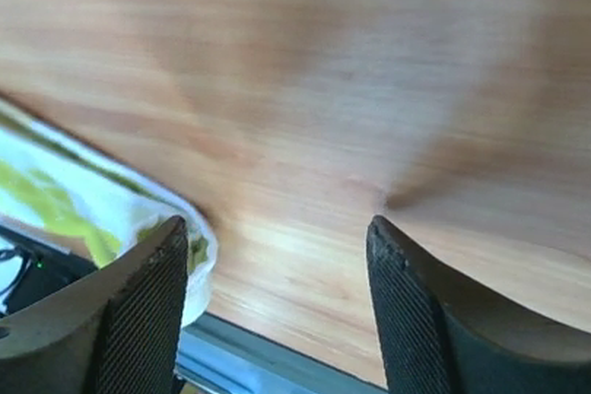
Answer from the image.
What is the Euclidean distance from the gripper fingertips to the towel seen at 12,164, in millimeters? Digits only.
160
